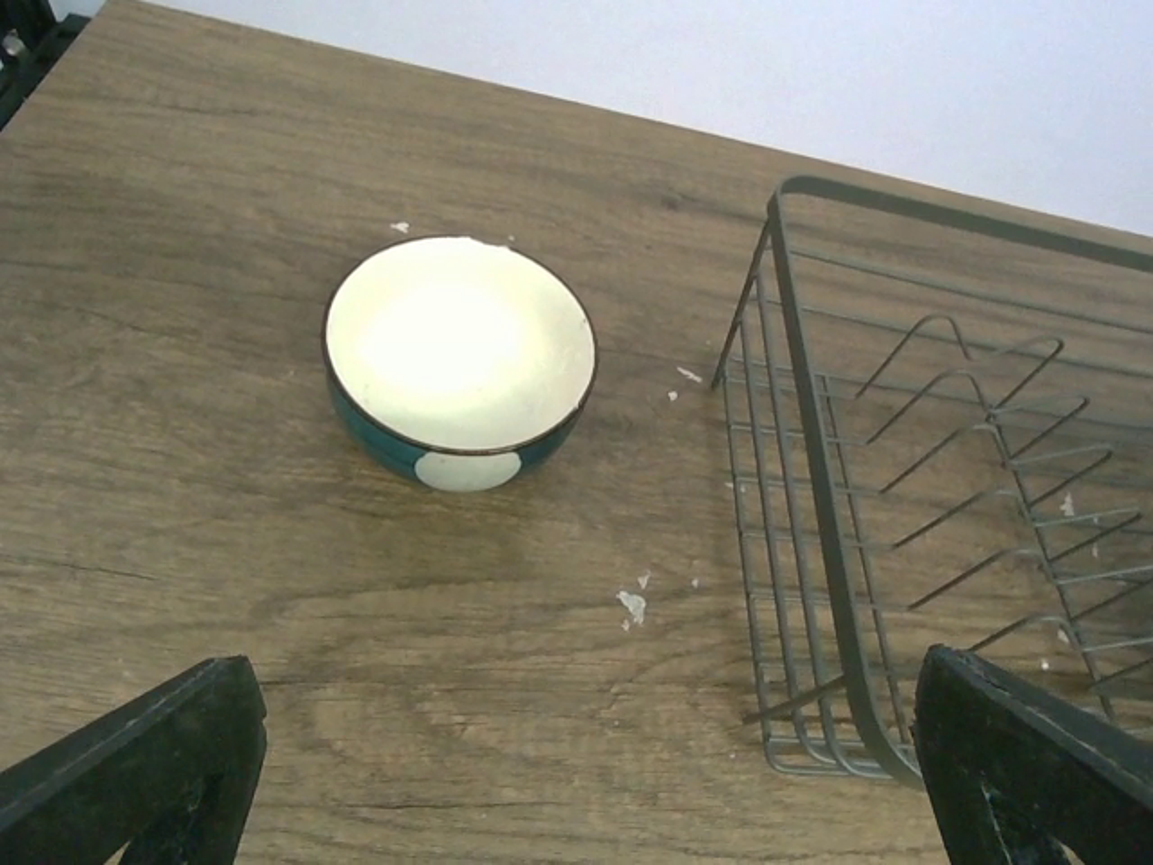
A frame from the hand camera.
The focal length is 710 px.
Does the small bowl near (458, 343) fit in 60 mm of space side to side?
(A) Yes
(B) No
B
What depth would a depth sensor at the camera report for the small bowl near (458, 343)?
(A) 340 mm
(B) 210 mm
A
